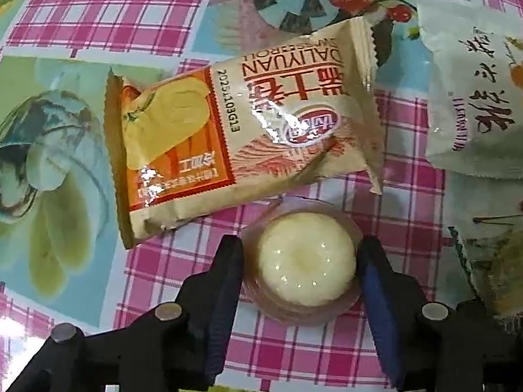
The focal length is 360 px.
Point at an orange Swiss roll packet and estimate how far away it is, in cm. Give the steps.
Position in the image: (233, 132)
Edges: (230, 59), (260, 198)
Size in the image = √((260 − 230)² + (198 − 59)²) = 142 px
Real size ≈ 4.7 cm
Distance = focal length × real size ÷ size in the image = 360 × 4.7 ÷ 142 = 11.9 cm
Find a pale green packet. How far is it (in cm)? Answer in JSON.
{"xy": [482, 106], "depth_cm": 13.0}
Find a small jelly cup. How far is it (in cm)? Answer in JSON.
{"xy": [287, 312], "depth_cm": 10.4}
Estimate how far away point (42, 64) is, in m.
0.147
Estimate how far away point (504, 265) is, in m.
0.131
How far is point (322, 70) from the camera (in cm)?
11.2
